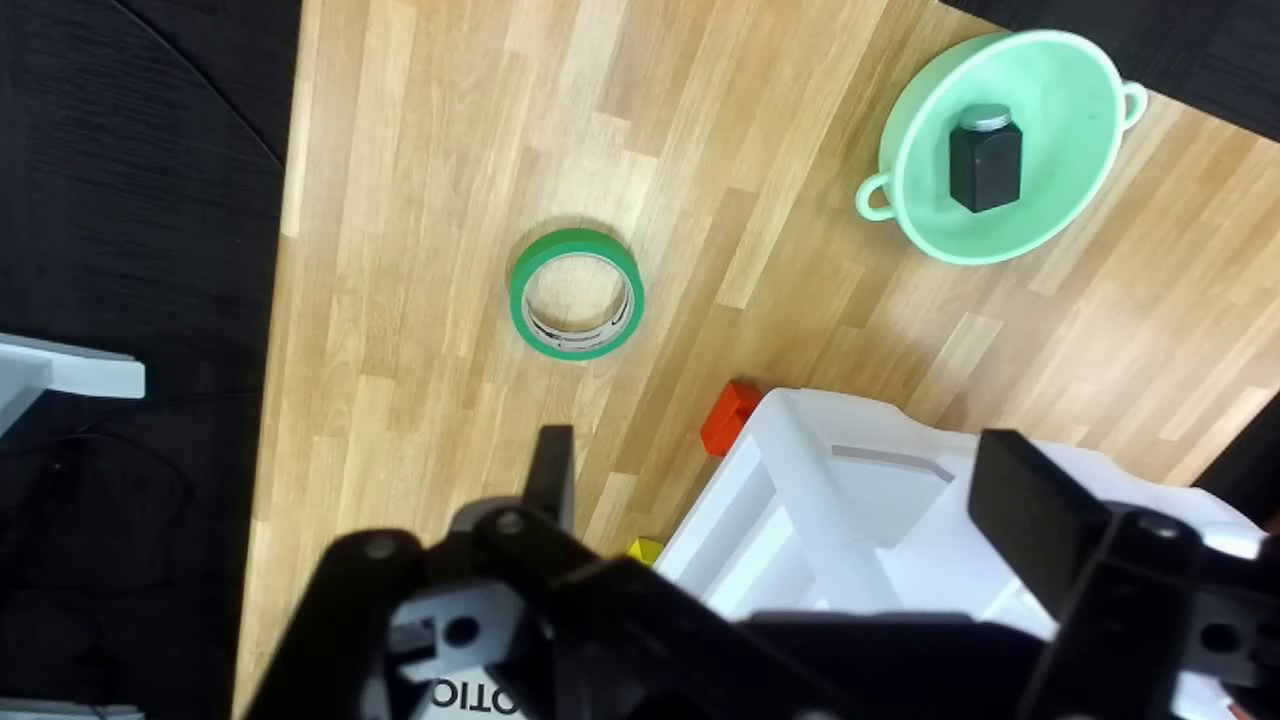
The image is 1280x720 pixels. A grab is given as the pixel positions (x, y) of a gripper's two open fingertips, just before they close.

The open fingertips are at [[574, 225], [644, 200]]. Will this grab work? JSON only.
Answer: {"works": false, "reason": "finger_hits_object"}

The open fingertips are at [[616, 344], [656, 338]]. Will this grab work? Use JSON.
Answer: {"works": false, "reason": "finger_hits_object"}

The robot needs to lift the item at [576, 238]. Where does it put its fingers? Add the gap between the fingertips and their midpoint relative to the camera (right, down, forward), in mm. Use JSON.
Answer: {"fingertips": [[610, 286], [653, 281]], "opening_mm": 33, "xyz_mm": [-5, -61, 565]}

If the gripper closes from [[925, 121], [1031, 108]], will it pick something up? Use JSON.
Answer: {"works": true}

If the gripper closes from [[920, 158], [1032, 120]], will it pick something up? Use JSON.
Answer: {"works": true}

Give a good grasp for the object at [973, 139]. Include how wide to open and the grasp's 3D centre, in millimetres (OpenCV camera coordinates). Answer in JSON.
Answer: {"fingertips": [[919, 168], [1029, 135]], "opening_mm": 83, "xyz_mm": [245, -154, 537]}

